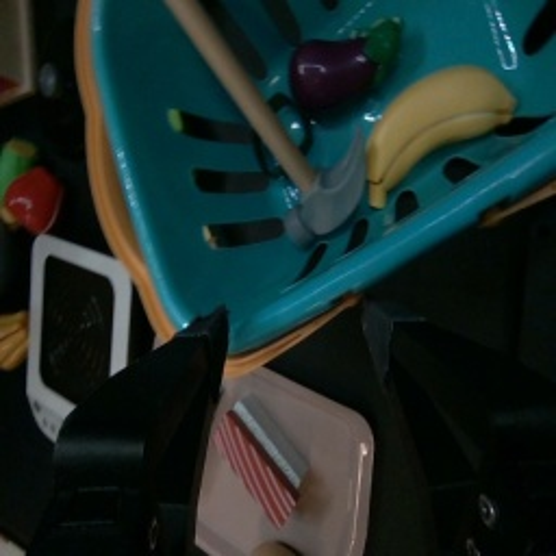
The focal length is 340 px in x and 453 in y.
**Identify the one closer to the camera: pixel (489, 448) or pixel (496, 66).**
pixel (489, 448)

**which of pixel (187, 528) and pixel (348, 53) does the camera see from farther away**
pixel (348, 53)

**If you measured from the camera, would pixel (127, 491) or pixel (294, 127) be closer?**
pixel (127, 491)

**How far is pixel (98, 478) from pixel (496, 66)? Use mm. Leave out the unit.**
255

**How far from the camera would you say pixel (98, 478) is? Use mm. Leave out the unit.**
69

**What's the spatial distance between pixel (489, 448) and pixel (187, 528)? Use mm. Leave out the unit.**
81

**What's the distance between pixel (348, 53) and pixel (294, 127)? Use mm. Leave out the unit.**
54

